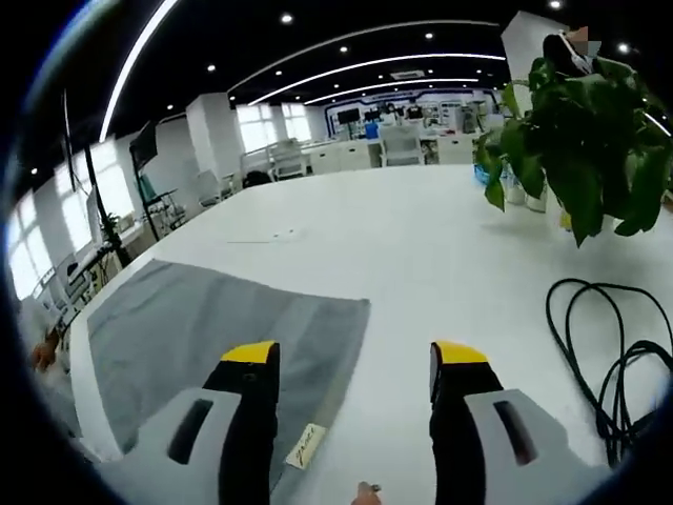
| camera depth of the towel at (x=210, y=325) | 0.24 metres |
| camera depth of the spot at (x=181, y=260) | 0.46 metres |
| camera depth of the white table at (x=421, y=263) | 0.29 metres |
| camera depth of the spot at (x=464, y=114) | 2.44 metres |
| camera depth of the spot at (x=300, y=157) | 2.75 metres |
